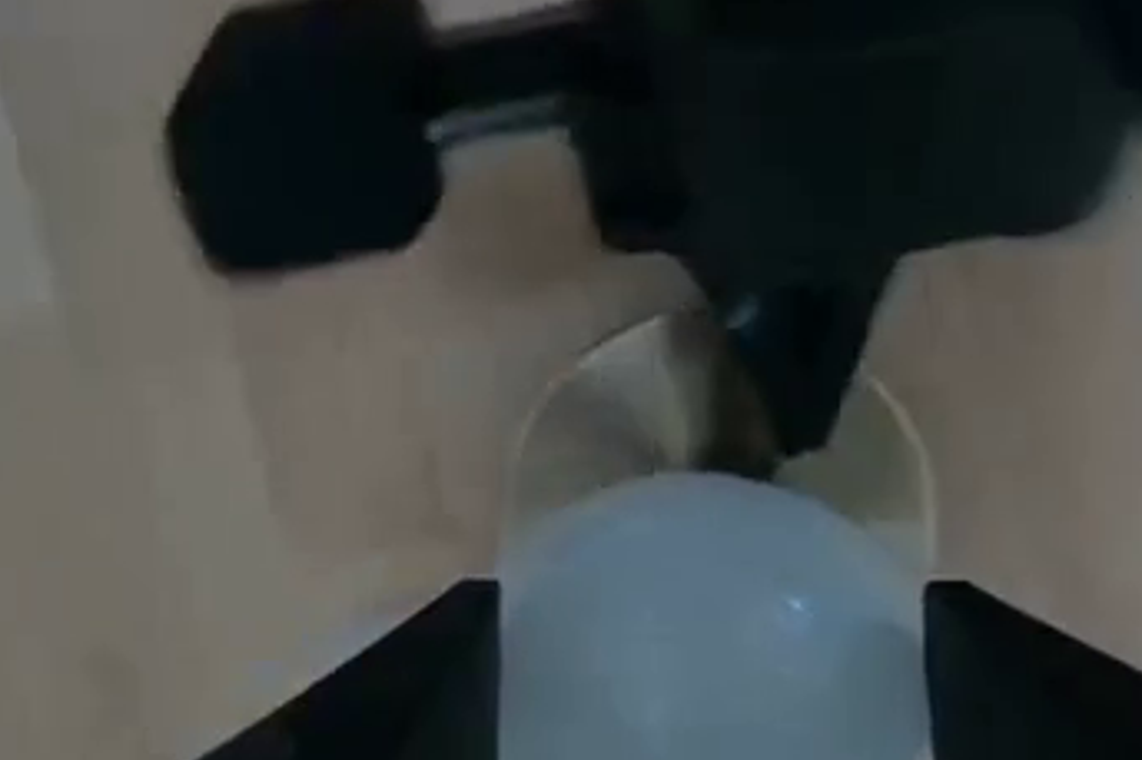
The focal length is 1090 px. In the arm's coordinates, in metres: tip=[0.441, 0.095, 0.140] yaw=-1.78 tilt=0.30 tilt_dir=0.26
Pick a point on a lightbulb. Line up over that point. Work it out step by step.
Lightbulb: at (698, 738)
Going straight down, the gripper lands at: (713, 611)
Gap right in the image ≈ -0.001 m
Gap up in the image ≈ -0.013 m
Image right, in the arm's axes = (cos(yaw), sin(yaw)) = (cos(-1.78), sin(-1.78)) = (-0.208, -0.978)
Image up, in the arm's axes = (-sin(yaw), cos(yaw)) = (0.978, -0.208)
Move = gap right × image right + gap up × image up = -0.001 × (-0.208, -0.978) + (-0.013) × (0.978, -0.208) = (-0.013, 0.004) m
Goal = tip + move = (0.441, 0.095) + (-0.013, 0.004) = (0.428, 0.099) m
Distance to move = √((-0.013)² + 0.004²) = 0.014 m
Lined up already (within 0.02 m)? 0.014 < 0.02, so yes
